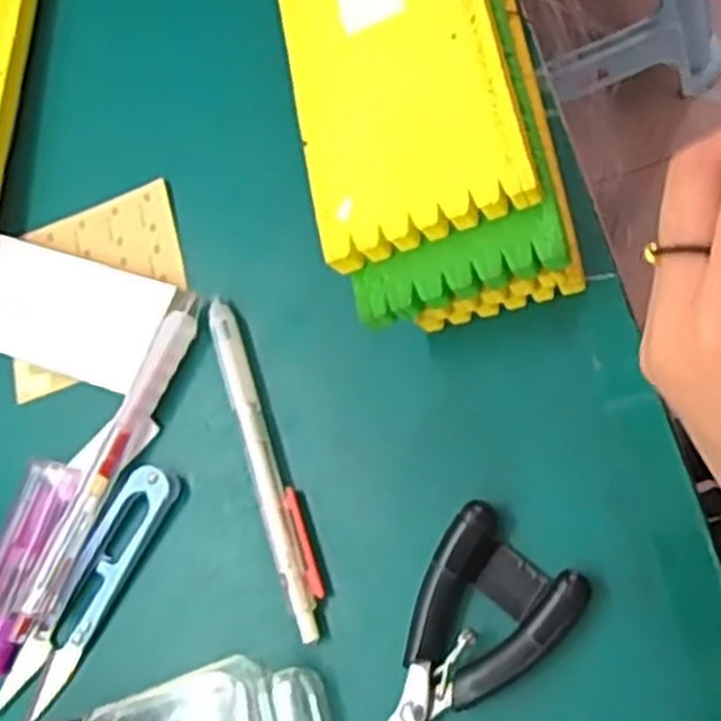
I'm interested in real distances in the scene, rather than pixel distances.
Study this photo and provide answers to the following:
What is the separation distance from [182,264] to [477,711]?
0.721 ft

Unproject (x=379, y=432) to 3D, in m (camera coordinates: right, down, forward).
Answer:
(0.010, 0.028, 0.344)

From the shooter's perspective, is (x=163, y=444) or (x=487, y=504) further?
(x=163, y=444)

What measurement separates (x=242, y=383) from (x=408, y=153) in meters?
0.11

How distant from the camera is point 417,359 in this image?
34.6 centimetres

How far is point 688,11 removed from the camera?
1035mm

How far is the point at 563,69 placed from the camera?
1.05 metres

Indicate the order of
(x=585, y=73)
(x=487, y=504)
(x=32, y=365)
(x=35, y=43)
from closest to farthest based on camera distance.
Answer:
1. (x=487, y=504)
2. (x=32, y=365)
3. (x=35, y=43)
4. (x=585, y=73)

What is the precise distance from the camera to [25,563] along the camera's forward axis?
1.220 feet

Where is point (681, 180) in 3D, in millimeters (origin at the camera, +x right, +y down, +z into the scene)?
(87, -49, 223)

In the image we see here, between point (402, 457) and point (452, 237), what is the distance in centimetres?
8.7

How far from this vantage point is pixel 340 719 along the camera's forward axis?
32.2 centimetres

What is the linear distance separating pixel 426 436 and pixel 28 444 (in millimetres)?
170

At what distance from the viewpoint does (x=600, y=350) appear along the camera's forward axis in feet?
1.05

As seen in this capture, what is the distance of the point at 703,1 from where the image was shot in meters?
1.05

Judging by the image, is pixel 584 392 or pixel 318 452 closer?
pixel 584 392

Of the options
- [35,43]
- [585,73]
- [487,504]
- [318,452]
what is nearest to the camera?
[487,504]

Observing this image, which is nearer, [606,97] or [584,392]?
[584,392]

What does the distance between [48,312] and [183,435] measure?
84mm

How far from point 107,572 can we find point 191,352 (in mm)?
90

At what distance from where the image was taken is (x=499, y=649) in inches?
11.79

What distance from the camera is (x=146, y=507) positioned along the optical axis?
363 mm

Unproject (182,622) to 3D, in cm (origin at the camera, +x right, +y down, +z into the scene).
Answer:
(-6.2, 9.7, 35.2)
